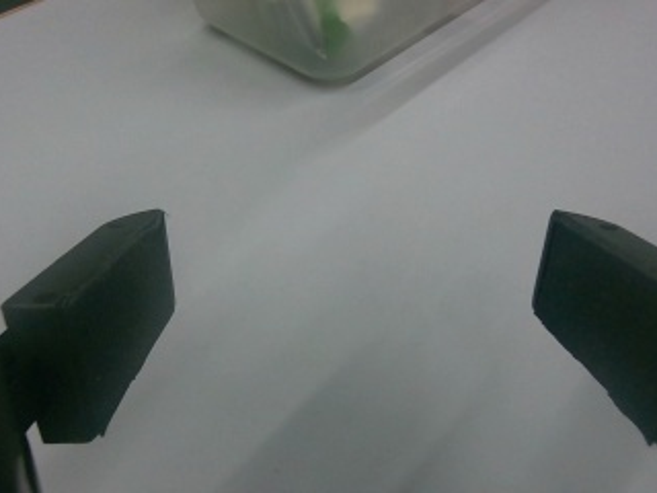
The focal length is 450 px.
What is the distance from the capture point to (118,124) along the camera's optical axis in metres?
0.222

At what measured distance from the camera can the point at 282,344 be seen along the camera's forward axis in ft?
0.459

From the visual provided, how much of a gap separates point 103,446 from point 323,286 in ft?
0.263

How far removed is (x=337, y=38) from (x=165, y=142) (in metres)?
0.093

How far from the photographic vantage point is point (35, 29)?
0.976ft

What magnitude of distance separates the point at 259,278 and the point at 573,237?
10.1 cm

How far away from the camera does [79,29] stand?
29.2 centimetres

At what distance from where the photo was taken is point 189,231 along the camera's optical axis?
0.567 feet

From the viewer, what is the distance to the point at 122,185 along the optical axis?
0.632 feet

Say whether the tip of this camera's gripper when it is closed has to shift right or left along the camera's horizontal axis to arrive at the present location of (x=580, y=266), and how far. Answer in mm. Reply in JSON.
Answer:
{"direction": "right", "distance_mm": 39}

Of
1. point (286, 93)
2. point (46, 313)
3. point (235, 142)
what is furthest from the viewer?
point (286, 93)

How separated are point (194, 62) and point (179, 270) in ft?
0.489

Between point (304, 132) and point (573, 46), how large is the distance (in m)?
0.152

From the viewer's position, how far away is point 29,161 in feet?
0.685

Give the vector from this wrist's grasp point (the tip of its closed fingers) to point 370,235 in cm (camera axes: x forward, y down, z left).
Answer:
(5.2, -1.1, -0.6)

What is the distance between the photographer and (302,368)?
13.4 centimetres

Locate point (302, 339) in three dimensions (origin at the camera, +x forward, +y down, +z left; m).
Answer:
(0.140, 0.029, 0.008)

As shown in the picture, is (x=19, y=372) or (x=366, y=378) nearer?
(x=19, y=372)

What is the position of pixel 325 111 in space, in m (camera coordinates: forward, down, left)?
(0.214, -0.065, 0.002)

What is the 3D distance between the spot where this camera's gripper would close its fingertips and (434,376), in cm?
4.2

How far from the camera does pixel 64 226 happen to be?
0.589ft

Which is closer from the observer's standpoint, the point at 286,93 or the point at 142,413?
the point at 142,413

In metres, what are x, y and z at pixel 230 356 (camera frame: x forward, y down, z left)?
(0.138, 0.034, 0.030)

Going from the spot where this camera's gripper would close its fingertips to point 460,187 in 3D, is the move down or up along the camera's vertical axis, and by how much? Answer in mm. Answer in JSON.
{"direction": "up", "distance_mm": 30}

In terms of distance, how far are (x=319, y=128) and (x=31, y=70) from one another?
0.191 metres

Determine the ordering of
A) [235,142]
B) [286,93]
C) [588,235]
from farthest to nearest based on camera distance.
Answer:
[286,93] → [235,142] → [588,235]

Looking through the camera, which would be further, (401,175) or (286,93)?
(286,93)
